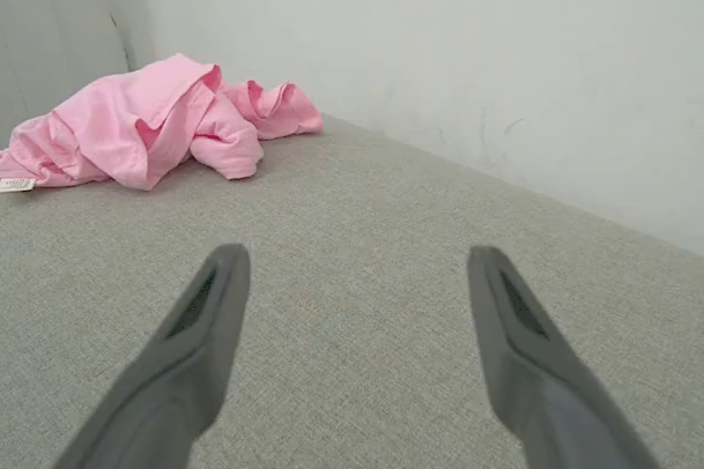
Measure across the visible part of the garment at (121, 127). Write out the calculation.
Physical span ≈ 26.2 cm
Endpoints: (10, 141), (312, 103)
Span in the image = √((312 - 10)² + (141 - 103)²) = 304 px
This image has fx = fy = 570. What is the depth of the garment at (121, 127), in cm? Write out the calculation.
Depth = focal length × physical span / span in the image = 570 × 26.2 / 304 = 49.1 cm
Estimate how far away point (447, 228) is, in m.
0.412
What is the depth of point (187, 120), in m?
0.474
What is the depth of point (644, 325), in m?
0.325
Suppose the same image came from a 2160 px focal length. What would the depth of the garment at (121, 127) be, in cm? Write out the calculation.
Depth = focal length × physical span / span in the image = 2160 × 26.2 / 304 = 186.2 cm
